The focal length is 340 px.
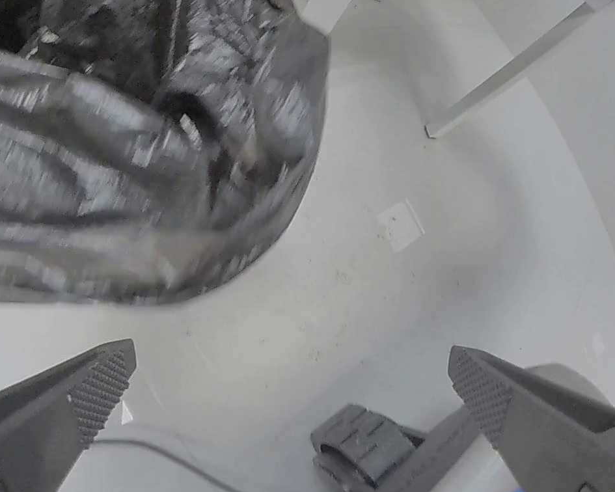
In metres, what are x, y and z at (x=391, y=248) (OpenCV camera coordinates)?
(0.125, 0.005, 0.499)

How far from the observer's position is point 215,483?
32.6cm

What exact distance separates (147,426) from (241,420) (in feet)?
0.331

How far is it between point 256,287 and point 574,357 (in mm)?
785

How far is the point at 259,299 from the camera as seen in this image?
39.5 cm

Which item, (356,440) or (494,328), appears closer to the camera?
(356,440)

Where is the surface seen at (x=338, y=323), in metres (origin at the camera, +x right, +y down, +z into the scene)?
(0.040, 0.100, 0.435)

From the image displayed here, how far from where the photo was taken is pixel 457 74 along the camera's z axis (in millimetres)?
709

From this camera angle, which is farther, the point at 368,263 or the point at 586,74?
the point at 586,74

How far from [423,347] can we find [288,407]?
0.220m

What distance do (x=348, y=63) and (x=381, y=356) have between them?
1.611ft

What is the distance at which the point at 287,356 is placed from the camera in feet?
1.297

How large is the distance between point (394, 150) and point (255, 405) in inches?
17.27

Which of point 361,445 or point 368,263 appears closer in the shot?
point 361,445

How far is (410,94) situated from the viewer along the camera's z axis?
0.607 meters

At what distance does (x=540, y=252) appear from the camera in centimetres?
68.6

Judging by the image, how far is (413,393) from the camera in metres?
0.462

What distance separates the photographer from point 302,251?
1.419ft

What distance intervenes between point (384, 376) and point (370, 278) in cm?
13.5

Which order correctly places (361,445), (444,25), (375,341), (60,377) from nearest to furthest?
(60,377), (361,445), (375,341), (444,25)

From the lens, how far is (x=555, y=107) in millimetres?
886

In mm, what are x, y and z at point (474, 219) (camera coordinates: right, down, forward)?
(317, -42, 603)

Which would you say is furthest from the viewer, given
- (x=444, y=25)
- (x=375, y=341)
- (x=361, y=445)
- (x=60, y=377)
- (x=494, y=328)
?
(x=444, y=25)
